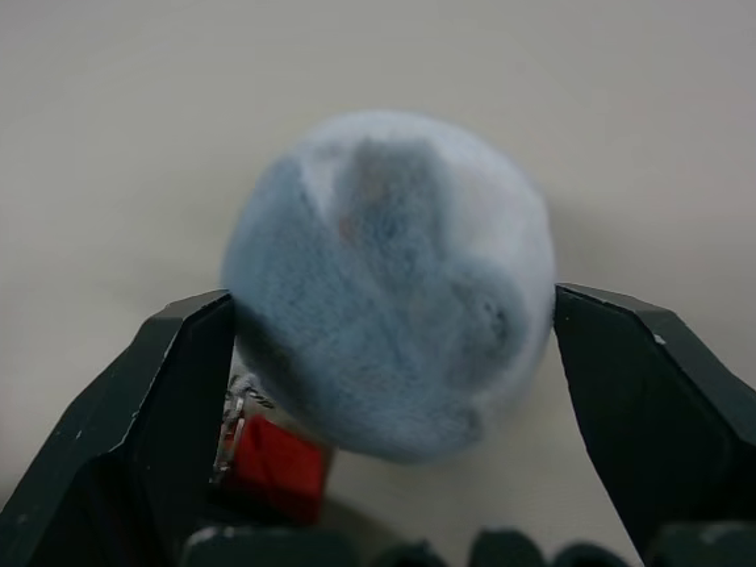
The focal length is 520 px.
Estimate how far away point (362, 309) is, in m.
0.081
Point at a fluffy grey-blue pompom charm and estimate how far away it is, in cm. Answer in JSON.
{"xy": [389, 263], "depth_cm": 7.9}
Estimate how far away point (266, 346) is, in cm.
9.0
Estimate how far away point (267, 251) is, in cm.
9.0
